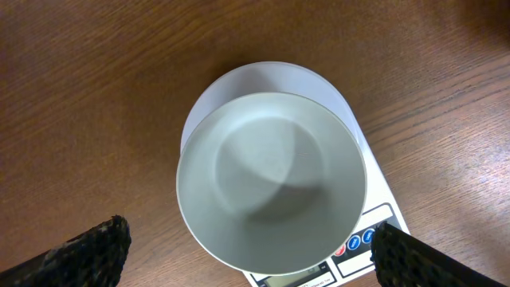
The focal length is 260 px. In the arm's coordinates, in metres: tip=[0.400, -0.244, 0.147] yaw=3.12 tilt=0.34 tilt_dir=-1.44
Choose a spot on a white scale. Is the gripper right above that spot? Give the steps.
White scale: pixel (264, 76)
Going straight down, the gripper lands at: (262, 169)
Error right in the picture ≈ 0.001 m
Error up in the picture ≈ 0.073 m
Picture right, in the arm's axes = (cos(yaw), sin(yaw)) = (cos(3.12), sin(3.12)) = (-1.000, 0.022)
Picture up, in the arm's axes = (-sin(yaw), cos(yaw)) = (-0.022, -1.000)
Move = error right × picture right + error up × picture up = 0.001 × (-1.000, 0.022) + 0.073 × (-0.022, -1.000) = (-0.003, -0.073) m
New position = tip + move = (0.400, -0.244) + (-0.003, -0.073) = (0.397, -0.317) m
Distance to move = √((-0.003)² + (-0.073)²) = 0.073 m
Lined up (within 0.02 m)? 0.073 ≥ 0.02, so no
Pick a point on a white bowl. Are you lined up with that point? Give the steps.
White bowl: pixel (272, 174)
Going straight down, the gripper lands at: (262, 169)
Error right in the picture ≈ 0.008 m
Error up in the picture ≈ -0.004 m
Picture right, in the arm's axes = (cos(yaw), sin(yaw)) = (cos(3.12), sin(3.12)) = (-1.000, 0.022)
Picture up, in the arm's axes = (-sin(yaw), cos(yaw)) = (-0.022, -1.000)
Move = error right × picture right + error up × picture up = 0.008 × (-1.000, 0.022) + (-0.004) × (-0.022, -1.000) = (-0.008, 0.004) m
New position = tip + move = (0.400, -0.244) + (-0.008, 0.004) = (0.392, -0.240) m
Distance to move = √((-0.008)² + 0.004²) = 0.009 m
Lined up (within 0.02 m)? 0.009 < 0.02, so yes
